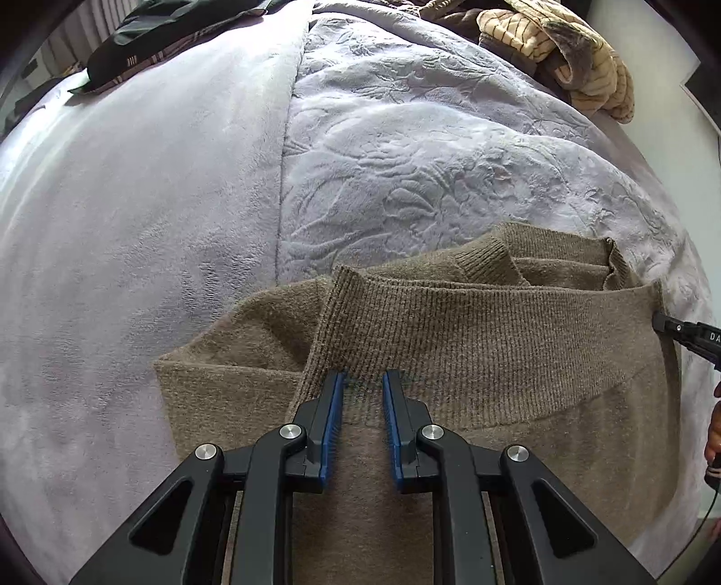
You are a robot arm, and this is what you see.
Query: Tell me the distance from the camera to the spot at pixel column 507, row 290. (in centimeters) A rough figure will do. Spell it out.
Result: Thirteen centimetres.
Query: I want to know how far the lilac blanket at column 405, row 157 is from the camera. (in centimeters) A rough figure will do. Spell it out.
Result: Sixteen centimetres.
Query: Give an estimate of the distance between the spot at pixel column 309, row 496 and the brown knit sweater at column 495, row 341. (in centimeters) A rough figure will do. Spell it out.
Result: Eleven centimetres.
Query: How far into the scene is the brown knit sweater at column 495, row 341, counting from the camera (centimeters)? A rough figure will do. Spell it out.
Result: Twelve centimetres.
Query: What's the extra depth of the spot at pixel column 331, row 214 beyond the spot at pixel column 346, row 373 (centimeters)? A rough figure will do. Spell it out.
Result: Three centimetres.
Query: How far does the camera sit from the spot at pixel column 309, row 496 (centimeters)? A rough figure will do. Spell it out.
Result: Ten centimetres.
